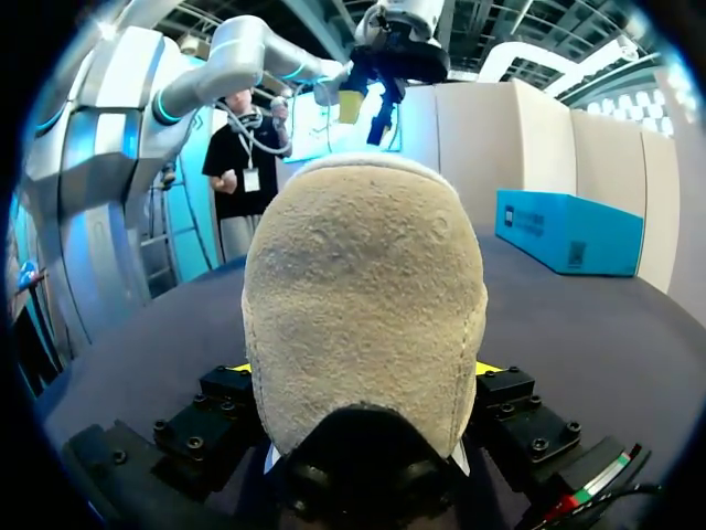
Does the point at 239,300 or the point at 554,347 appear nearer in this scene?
the point at 554,347

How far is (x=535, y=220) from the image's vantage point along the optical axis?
0.390 m

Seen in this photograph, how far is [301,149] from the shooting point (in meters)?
1.756

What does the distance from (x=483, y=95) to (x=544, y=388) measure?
1.999 m

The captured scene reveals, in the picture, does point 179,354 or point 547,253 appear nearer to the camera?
point 179,354

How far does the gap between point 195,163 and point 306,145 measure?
4.391 ft

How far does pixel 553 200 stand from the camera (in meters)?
0.314

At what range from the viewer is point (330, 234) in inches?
2.10

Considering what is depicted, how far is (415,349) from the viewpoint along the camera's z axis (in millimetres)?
53

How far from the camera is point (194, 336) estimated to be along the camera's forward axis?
18.0 cm

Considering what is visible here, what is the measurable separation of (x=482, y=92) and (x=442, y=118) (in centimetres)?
43.1

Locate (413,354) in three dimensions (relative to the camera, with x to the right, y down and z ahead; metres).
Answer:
(0.011, 0.020, 0.052)

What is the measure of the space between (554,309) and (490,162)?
1.652 metres

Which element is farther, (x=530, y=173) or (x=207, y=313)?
(x=530, y=173)

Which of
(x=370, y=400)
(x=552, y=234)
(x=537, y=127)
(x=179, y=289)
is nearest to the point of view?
(x=370, y=400)

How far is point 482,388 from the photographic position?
0.070 meters

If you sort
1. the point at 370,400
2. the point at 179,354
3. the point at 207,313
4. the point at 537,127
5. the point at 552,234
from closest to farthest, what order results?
the point at 370,400 → the point at 179,354 → the point at 207,313 → the point at 552,234 → the point at 537,127

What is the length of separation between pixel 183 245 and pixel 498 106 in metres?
2.964

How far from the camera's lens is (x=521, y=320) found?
19.9 cm

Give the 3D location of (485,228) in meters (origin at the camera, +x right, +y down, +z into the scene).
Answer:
(0.425, -0.158, 0.755)

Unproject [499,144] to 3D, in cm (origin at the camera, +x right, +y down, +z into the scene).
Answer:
(97.1, -94.7, 133.4)

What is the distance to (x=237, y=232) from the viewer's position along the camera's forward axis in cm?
109.5

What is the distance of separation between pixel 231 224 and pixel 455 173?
5.337ft
